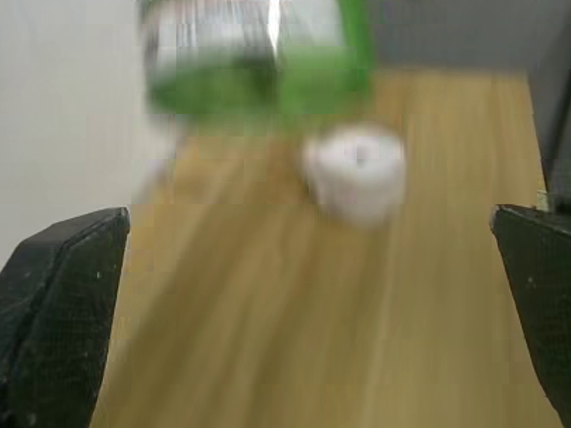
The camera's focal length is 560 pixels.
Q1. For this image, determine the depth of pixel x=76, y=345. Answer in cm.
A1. ~7.4 cm

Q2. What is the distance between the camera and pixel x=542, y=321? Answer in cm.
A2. ~8.8 cm

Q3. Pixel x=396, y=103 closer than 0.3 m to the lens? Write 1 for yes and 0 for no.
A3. 0

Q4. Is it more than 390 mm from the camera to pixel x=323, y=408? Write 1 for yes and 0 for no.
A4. 0

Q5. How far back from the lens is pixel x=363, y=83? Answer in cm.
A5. ~13.2 cm

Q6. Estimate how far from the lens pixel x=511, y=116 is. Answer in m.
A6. ~0.529 m

